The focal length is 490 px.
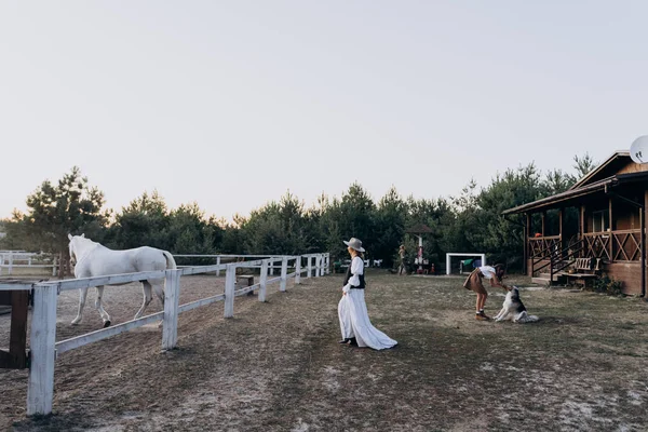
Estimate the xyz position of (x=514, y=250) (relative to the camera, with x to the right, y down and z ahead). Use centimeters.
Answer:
(967, 173, 2484)

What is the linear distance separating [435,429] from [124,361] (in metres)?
3.98

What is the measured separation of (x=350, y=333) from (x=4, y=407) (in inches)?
162

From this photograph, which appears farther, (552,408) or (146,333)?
(146,333)

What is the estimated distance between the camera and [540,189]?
2575 centimetres

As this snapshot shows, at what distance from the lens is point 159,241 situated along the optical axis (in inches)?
1033

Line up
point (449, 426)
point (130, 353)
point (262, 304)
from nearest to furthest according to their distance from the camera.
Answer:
point (449, 426) → point (130, 353) → point (262, 304)

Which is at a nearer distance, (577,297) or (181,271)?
(181,271)

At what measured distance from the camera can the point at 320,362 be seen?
19.3 feet

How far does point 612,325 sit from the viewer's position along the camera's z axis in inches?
336

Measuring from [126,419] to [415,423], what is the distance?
2.29m

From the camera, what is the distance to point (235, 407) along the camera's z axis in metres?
4.22

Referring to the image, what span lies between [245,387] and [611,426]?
3204 millimetres

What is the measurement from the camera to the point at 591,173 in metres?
18.3

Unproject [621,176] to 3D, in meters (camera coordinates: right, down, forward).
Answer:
(7.50, -0.99, 12.34)

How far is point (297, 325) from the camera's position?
27.7ft

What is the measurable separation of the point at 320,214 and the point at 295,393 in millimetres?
26303

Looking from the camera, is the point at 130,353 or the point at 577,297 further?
the point at 577,297

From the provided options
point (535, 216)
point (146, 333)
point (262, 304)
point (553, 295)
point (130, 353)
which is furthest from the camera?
point (535, 216)

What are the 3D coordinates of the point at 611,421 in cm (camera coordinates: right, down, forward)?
(234, 167, 398)

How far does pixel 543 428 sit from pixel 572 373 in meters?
1.90

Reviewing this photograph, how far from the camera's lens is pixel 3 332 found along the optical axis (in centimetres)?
805

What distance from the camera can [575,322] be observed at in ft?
29.0
